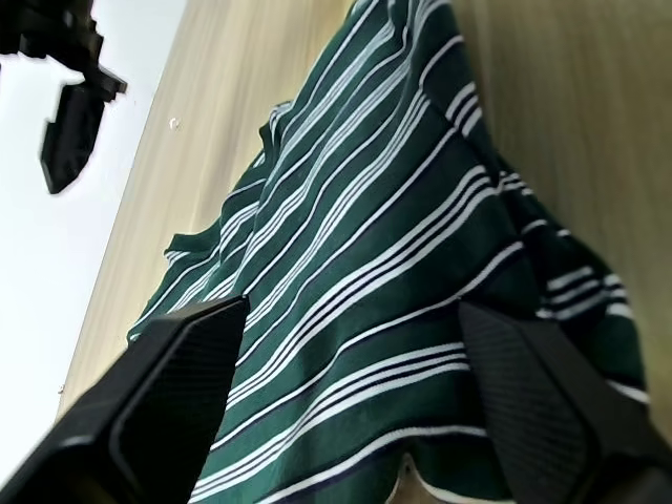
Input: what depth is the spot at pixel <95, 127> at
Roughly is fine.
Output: 22 cm
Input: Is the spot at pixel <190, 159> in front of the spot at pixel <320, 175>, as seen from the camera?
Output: no
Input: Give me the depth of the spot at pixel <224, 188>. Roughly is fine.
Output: 28 cm
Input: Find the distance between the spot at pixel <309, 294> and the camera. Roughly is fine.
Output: 14 cm
